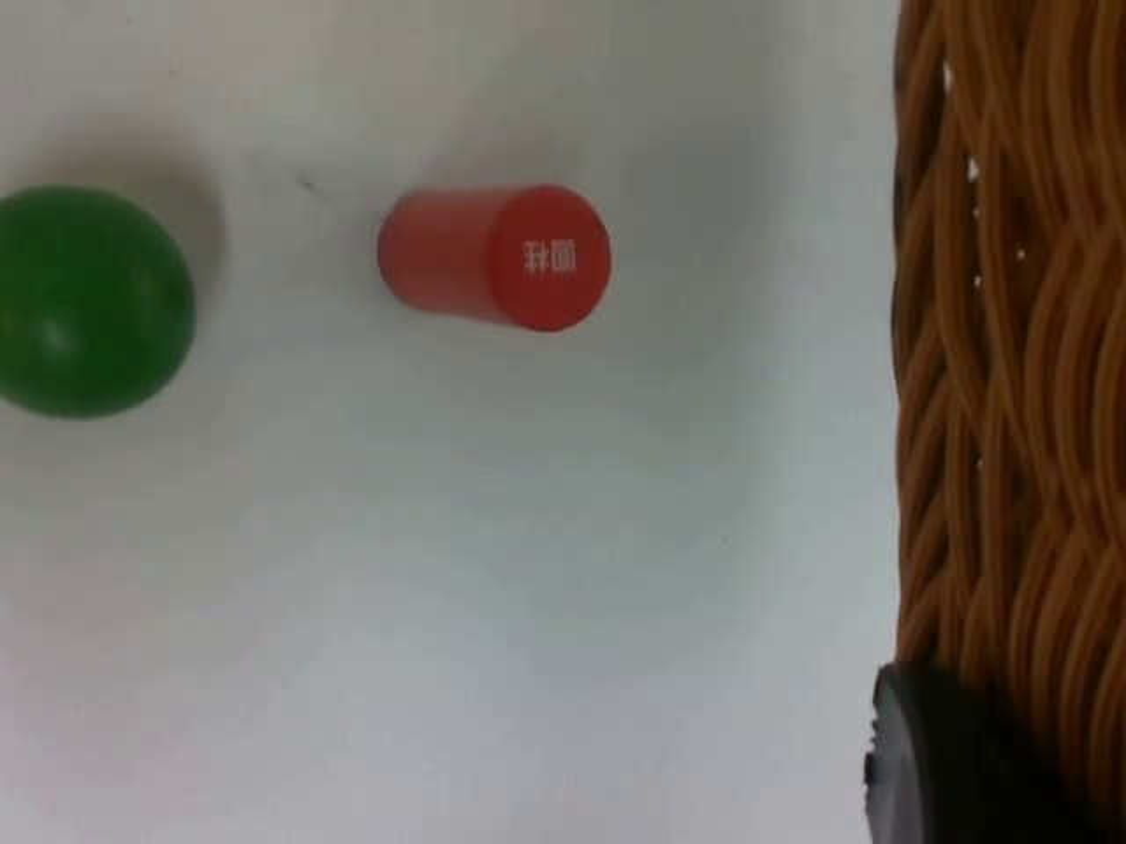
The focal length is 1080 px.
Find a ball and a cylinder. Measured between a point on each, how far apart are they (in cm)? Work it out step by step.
Ball: at (80, 299), depth ~ 19.4 cm
Cylinder: at (497, 259), depth ~ 21.4 cm
Offset across the image ~ 7.4 cm
Depth offset = 21.4 - 19.4 = 2.0 cm
Total distance = sqrt(offset across the image**2 + depth offset**2) = sqrt(7.4**2 + 2.0**2) = 7.7 cm
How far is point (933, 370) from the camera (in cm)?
12.1
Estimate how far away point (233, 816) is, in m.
0.265
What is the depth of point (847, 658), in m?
0.362
